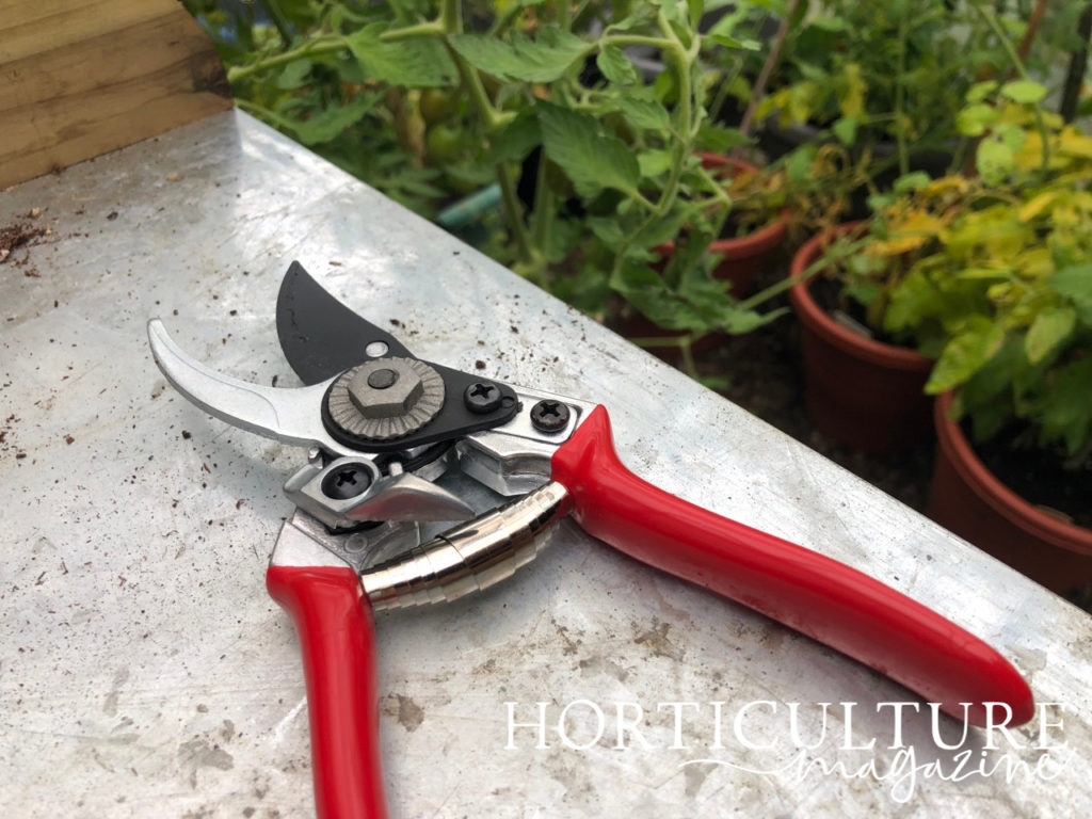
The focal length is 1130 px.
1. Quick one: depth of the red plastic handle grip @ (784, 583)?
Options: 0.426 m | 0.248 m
0.248 m
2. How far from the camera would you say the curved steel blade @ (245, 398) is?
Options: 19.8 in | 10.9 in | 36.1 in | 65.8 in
10.9 in
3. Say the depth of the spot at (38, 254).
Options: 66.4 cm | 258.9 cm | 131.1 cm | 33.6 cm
33.6 cm
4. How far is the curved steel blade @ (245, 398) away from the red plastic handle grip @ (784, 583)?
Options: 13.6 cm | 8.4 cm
13.6 cm
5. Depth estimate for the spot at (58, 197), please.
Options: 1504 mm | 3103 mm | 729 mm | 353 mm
353 mm
